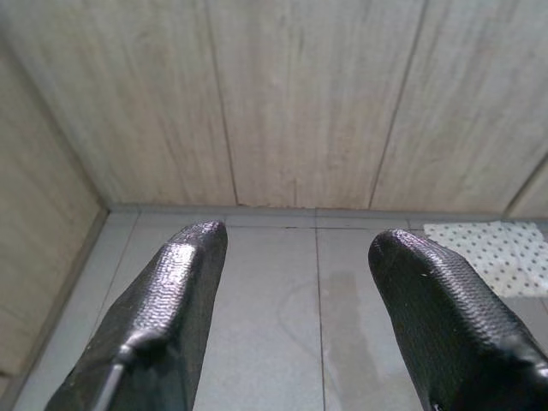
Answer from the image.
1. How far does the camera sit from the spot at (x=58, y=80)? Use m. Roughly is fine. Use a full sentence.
The range from the camera to the spot at (x=58, y=80) is 0.80 meters.
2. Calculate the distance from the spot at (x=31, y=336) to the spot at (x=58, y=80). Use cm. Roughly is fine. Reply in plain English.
Straight-line distance, the spot at (x=31, y=336) to the spot at (x=58, y=80): 60 centimeters.
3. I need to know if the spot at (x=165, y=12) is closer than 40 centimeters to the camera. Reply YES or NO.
NO.
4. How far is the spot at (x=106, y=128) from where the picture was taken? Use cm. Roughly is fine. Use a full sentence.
From the viewpoint of this photo, the spot at (x=106, y=128) is 88 centimeters away.
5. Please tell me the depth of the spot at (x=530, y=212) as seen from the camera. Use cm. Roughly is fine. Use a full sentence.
The distance between the lens and the spot at (x=530, y=212) is 104 centimeters.
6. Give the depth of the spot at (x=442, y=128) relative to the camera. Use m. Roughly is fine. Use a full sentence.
In this image, the depth of the spot at (x=442, y=128) is roughly 0.82 meters.
